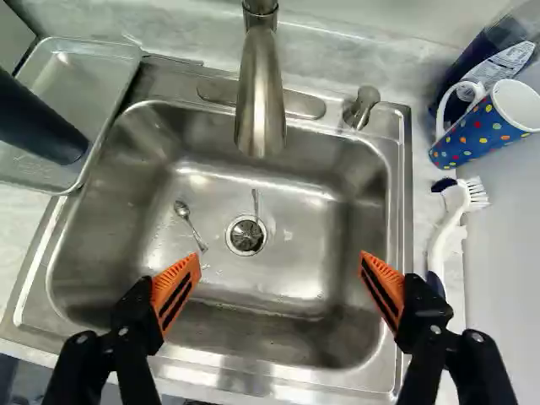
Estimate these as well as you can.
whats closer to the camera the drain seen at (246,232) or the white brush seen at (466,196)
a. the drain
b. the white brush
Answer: b
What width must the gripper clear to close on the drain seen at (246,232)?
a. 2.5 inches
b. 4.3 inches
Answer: b
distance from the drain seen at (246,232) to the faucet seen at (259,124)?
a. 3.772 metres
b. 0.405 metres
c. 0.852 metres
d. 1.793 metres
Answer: b
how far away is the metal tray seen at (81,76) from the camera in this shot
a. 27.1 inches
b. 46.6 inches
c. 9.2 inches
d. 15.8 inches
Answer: d
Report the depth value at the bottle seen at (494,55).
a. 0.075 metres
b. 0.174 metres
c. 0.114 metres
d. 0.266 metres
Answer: d
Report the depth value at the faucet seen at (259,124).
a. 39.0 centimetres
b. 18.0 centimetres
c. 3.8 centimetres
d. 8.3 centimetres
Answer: b
